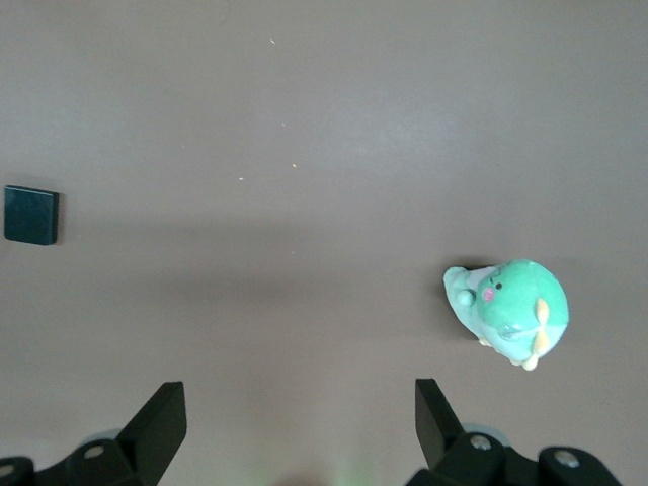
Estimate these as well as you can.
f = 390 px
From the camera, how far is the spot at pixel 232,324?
about 639 mm
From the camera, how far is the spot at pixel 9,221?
about 593 mm
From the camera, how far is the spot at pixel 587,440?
about 672 mm
